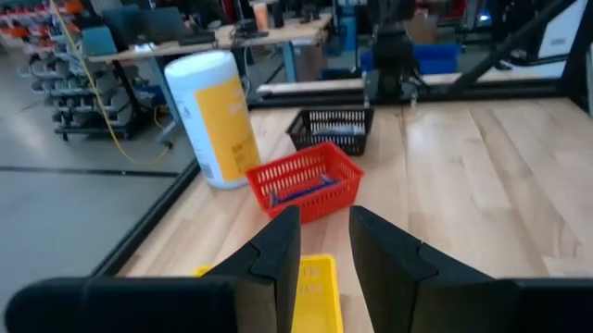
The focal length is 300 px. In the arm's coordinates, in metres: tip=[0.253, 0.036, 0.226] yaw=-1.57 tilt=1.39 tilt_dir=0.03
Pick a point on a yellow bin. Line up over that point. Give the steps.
Yellow bin: pixel (318, 313)
Where the gripper would land: below the picture
Gap right in the picture ≈ -0.020 m
Gap up in the picture ≈ 0.112 m
Picture right, in the arm's axes = (cos(yaw), sin(yaw)) = (cos(-1.57), sin(-1.57)) = (0.001, -1.000)
Picture up, in the arm's axes = (-sin(yaw), cos(yaw)) = (1.000, 0.001)
Move = gap right × picture right + gap up × picture up = -0.020 × (0.001, -1.000) + 0.112 × (1.000, 0.001) = (0.112, 0.020) m
Goal = tip + move = (0.253, 0.036) + (0.112, 0.020) = (0.365, 0.056) m
Distance to move = √(0.112² + 0.020²) = 0.114 m
Lined up already (within 0.02 m)? 0.114 ≥ 0.02, so no
